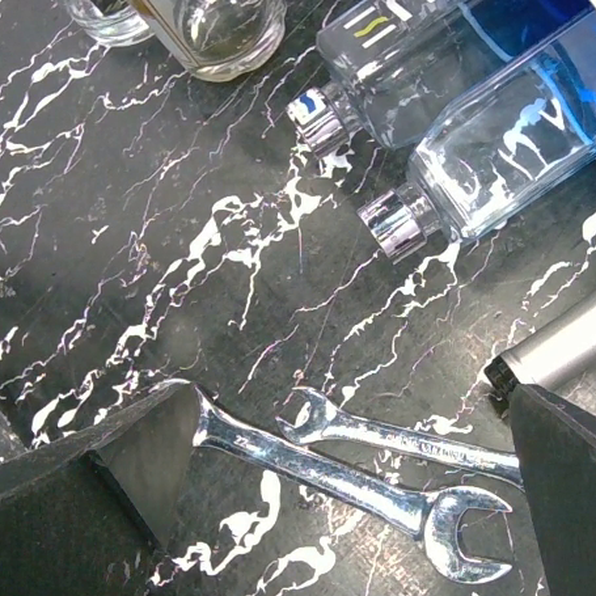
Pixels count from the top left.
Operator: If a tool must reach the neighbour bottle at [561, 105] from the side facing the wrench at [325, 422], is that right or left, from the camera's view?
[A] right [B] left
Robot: [B] left
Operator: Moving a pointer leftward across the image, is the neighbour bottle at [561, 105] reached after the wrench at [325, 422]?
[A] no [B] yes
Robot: [A] no
